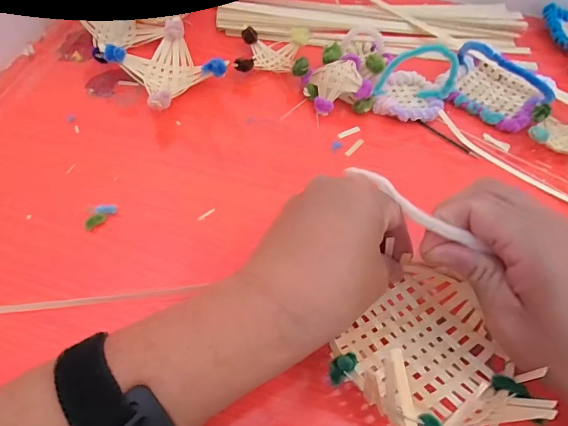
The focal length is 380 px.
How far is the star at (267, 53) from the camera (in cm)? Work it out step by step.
Endpoints: (241, 37), (309, 38)
True size ≈ 6.8 cm
Apparent size = √((309 - 241)² + (38 - 37)²) = 68 px
Distance = focal length · true size / apparent size = 380 · 6.8 / 68 = 38.0 cm
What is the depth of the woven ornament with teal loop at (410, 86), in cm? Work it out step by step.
Endpoints: (374, 85), (455, 85)
True size ≈ 7.4 cm
Apparent size = 455 - 374 = 81 px
Distance = focal length · true size / apparent size = 380 · 7.4 / 81 = 34.7 cm
